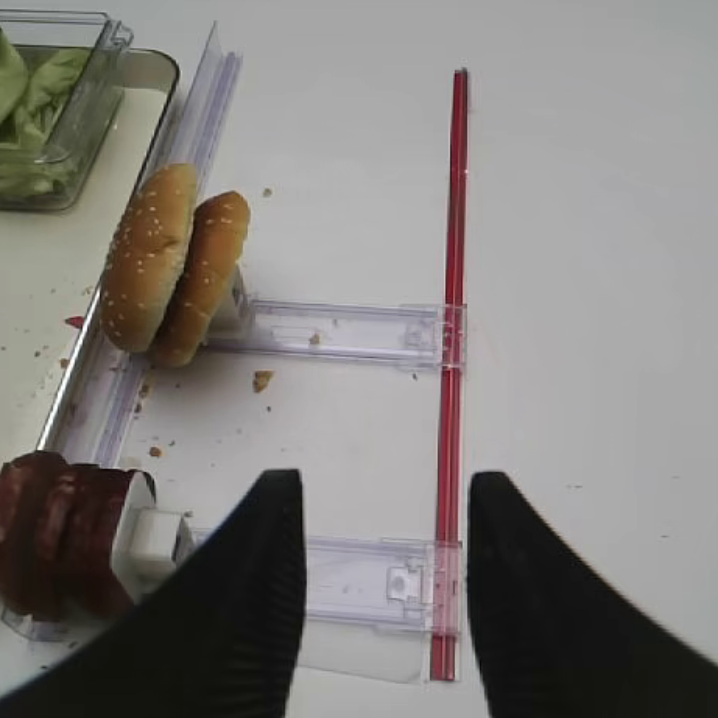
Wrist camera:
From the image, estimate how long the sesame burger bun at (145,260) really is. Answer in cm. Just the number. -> 8.6
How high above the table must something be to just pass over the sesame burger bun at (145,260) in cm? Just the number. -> 9.8
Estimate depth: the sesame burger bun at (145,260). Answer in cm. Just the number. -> 32.3
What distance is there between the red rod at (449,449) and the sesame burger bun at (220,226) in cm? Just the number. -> 15.2
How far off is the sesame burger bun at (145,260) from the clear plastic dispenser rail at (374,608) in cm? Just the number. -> 17.7
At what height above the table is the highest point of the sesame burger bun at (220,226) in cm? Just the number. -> 8.3
